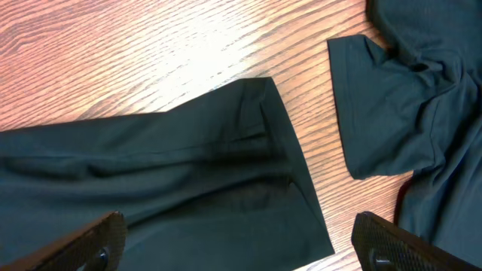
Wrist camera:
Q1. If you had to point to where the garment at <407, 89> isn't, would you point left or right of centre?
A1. left

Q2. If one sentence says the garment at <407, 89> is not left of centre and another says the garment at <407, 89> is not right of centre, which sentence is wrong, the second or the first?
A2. the second

